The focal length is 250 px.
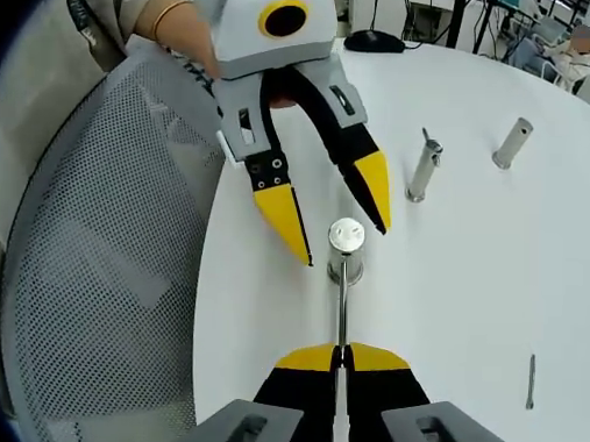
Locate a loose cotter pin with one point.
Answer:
(531, 380)

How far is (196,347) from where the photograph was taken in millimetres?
169

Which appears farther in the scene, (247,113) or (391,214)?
(391,214)

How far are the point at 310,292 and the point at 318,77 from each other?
151 millimetres

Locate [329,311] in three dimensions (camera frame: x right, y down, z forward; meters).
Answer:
(0.024, 0.064, 0.165)

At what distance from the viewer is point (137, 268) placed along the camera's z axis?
0.651 ft

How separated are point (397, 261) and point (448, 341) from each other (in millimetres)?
75

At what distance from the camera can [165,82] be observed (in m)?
0.212

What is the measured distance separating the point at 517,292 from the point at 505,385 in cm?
8.2

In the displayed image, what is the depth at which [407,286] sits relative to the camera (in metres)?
0.162

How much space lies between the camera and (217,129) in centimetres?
27.0

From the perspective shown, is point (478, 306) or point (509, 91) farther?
point (509, 91)

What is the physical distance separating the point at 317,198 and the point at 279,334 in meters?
0.116

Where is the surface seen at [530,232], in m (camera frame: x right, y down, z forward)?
(0.226, 0.006, 0.157)

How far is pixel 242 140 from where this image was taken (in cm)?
13.3

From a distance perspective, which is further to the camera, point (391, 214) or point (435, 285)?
point (391, 214)

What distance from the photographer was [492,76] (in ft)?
0.958

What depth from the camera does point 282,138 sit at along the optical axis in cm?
25.6
